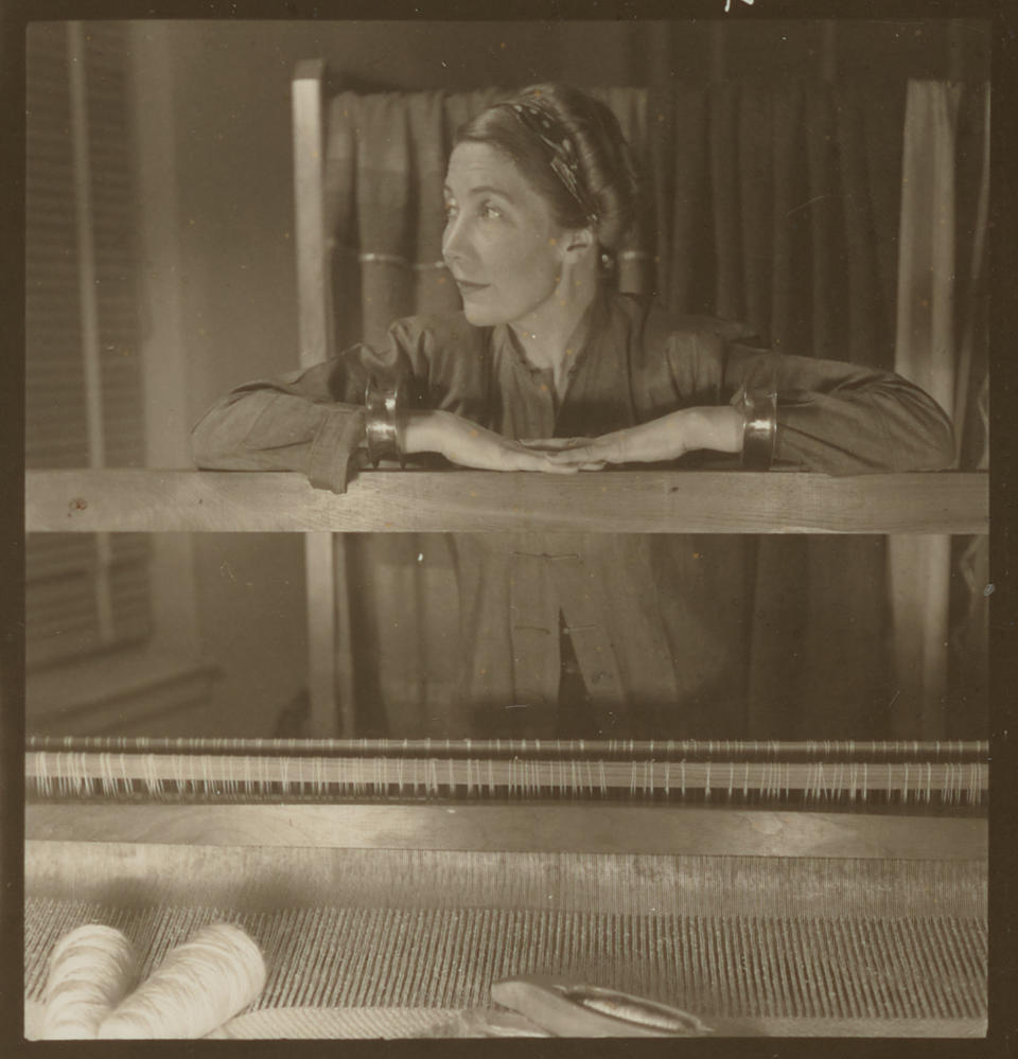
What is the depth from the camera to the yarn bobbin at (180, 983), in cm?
140.4
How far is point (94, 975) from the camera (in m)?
1.413
